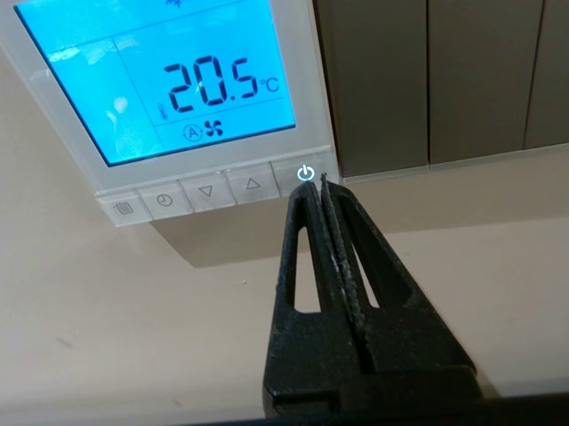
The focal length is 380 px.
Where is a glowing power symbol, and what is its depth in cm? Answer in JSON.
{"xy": [304, 174], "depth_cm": 12.8}
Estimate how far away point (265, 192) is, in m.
0.133
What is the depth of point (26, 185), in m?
0.184
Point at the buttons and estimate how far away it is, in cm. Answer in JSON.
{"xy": [210, 192], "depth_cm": 13.5}
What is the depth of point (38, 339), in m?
0.260
